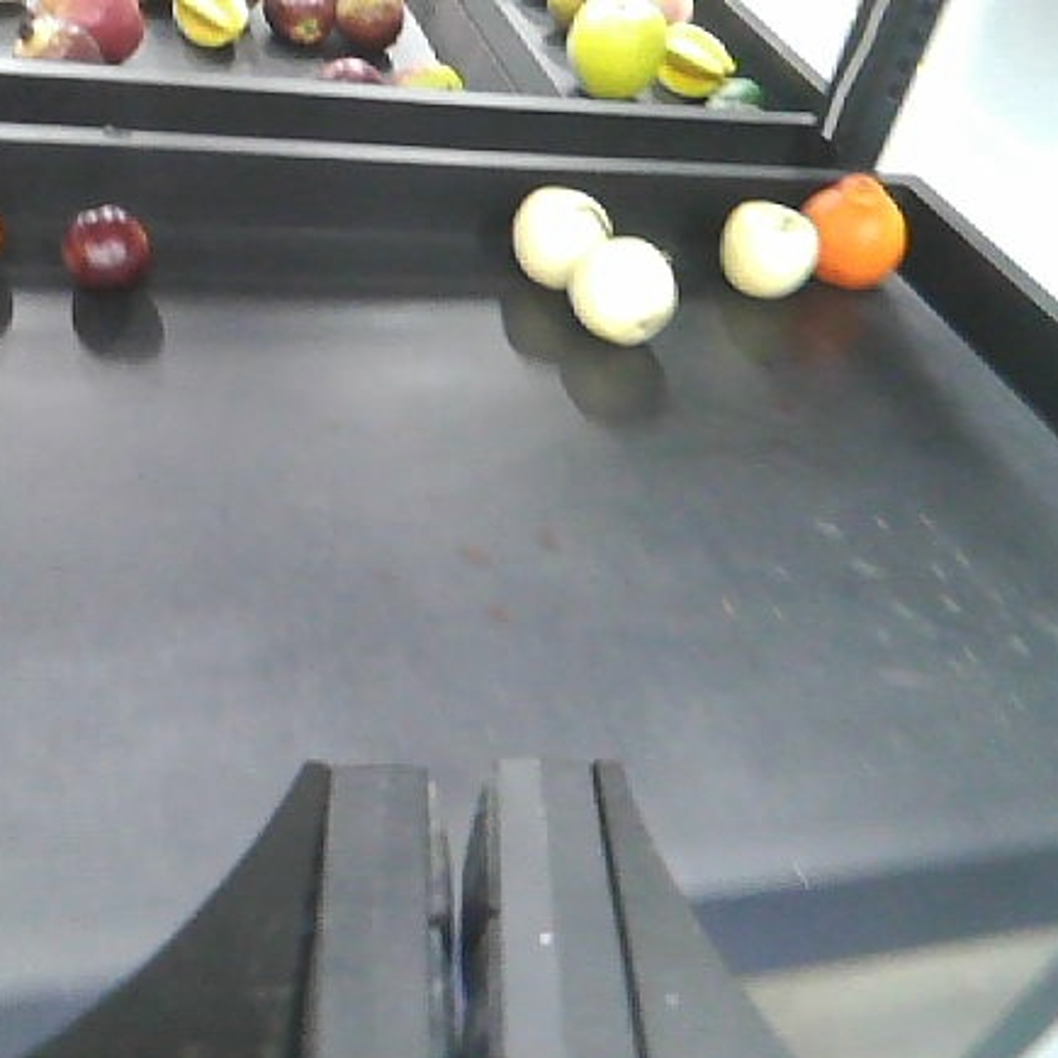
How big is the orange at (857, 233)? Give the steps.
Actual size: about 9.6 cm
Endpoints: (846, 176), (868, 286)
Size in the image = sqrt((868 - 846)^2 + (286 - 176)^2) = 112 px
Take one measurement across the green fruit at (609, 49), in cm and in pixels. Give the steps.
Actual size: about 10.2 cm
Endpoints: (567, 49), (665, 49)
Size in the image = 665 - 567 = 98 px
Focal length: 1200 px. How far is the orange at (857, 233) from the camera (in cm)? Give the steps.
Distance = focal length * actual size / size in the image = 1200 * 9.6 / 112 = 102.9 cm
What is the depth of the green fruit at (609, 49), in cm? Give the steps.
Distance = focal length * actual size / size in the image = 1200 * 10.2 / 98 = 124.9 cm
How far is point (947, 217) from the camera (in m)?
1.058
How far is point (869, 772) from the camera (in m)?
0.655
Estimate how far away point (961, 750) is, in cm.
67.8
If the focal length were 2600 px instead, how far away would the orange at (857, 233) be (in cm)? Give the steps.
Distance = focal length * actual size / size in the image = 2600 * 9.6 / 112 = 222.9 cm
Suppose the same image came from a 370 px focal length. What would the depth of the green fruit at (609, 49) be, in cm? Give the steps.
Distance = focal length * actual size / size in the image = 370 * 10.2 / 98 = 38.5 cm
